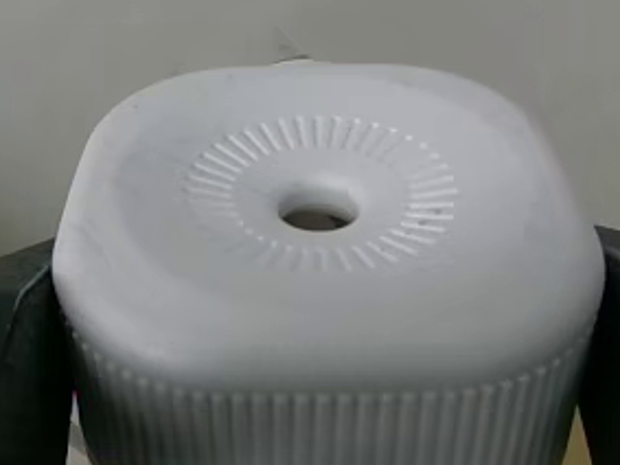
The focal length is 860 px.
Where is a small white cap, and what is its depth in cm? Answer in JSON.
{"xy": [327, 270], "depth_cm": 8.0}
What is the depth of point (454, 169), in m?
0.09
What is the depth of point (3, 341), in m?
0.07
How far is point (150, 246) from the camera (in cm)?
8.2
